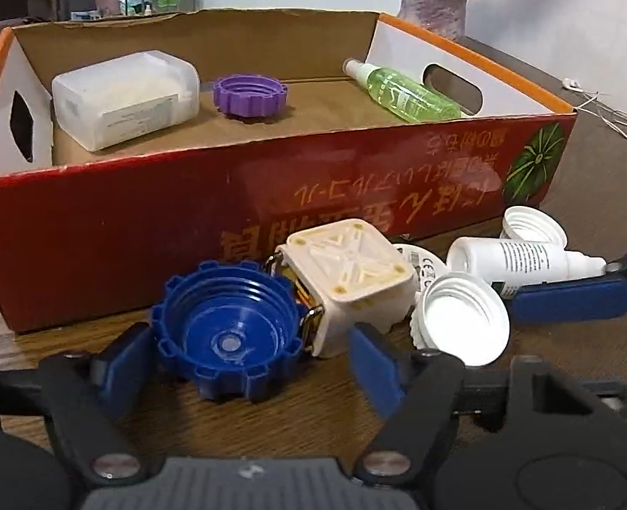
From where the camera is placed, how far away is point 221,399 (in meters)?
0.150

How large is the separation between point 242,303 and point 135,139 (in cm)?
16.8

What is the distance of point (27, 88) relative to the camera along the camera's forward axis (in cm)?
23.4

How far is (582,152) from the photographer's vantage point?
396 mm

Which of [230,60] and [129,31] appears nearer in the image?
[129,31]

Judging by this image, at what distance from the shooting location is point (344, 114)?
0.349m

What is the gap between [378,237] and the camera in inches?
7.15

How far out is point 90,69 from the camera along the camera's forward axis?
25.9cm

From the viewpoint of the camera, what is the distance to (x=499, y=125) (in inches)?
8.23

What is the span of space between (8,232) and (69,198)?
24 millimetres

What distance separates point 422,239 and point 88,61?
0.262m

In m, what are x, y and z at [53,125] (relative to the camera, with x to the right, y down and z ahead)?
(-0.173, -0.086, 0.265)

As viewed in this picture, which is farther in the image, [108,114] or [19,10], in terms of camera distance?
[19,10]

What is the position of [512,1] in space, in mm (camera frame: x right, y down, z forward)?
(367, -432, 671)

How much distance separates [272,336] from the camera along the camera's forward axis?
15.5 centimetres

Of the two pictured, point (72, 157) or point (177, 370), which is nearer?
point (177, 370)

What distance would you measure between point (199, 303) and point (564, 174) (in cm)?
32.8

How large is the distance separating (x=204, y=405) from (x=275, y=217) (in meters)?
0.074

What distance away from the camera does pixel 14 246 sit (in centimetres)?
12.5

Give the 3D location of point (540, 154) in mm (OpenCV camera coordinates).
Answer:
(139, -57, 250)

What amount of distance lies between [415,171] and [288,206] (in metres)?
0.062

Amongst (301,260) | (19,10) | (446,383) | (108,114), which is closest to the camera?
(446,383)

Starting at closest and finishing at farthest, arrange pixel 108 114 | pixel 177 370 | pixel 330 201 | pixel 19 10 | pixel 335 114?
pixel 177 370 → pixel 330 201 → pixel 108 114 → pixel 335 114 → pixel 19 10
